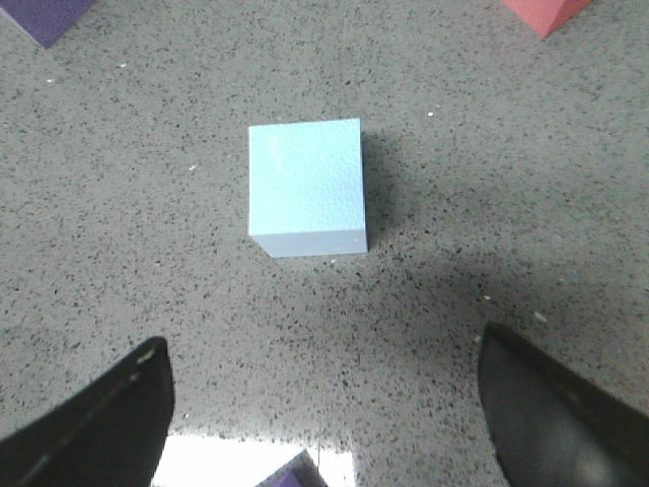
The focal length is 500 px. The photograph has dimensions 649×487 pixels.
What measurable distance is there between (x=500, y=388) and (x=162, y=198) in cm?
27.1

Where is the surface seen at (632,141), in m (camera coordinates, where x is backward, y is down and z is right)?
(-0.309, -0.055, 0.191)

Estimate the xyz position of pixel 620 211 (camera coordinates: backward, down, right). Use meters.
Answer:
(-0.299, -0.012, 0.178)

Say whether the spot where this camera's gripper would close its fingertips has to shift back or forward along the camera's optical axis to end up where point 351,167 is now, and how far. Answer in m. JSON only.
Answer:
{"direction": "forward", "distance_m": 0.141}

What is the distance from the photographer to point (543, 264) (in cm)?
29.6

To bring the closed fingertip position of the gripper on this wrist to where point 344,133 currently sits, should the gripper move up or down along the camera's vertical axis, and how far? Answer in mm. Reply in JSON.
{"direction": "up", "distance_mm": 84}

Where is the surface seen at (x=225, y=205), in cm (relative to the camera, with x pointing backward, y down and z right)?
(-32.4, -1.7, -6.2)

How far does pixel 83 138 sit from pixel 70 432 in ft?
1.02

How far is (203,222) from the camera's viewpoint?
0.32 metres

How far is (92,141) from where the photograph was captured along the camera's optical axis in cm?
34.3

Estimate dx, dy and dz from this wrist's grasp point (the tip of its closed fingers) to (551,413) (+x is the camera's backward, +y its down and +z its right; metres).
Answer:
(0.033, -0.002, 0.035)

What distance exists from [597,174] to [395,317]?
0.15 meters

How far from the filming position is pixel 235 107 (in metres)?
0.34

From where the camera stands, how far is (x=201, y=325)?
30.6cm

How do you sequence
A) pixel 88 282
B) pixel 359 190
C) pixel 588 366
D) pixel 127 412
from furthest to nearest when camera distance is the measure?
pixel 88 282
pixel 588 366
pixel 359 190
pixel 127 412

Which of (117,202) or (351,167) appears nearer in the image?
(351,167)

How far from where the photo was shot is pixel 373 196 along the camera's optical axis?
316mm

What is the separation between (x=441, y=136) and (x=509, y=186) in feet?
0.17

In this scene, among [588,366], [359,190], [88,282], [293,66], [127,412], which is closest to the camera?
[127,412]

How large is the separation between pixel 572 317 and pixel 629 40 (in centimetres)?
18.5

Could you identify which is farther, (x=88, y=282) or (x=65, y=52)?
(x=65, y=52)

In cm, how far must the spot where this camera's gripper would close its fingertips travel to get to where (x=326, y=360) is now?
18.3

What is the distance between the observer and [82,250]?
1.066 feet

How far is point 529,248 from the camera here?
0.30 metres

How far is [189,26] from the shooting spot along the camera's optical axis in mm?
358

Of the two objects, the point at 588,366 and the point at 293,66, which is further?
the point at 293,66

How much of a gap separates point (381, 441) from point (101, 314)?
186 mm
